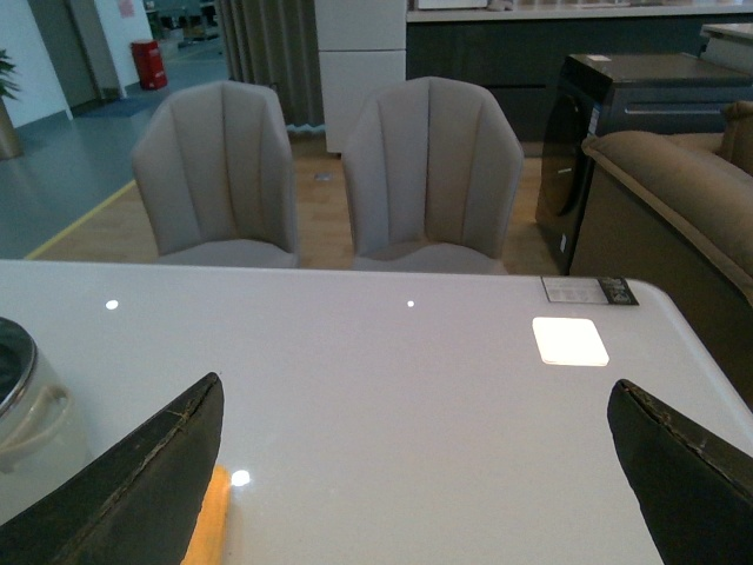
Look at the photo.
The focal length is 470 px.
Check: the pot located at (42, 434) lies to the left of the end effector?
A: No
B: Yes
B
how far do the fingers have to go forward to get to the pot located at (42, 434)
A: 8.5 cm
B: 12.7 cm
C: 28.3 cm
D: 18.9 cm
D
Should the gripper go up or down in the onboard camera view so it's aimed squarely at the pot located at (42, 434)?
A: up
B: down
B
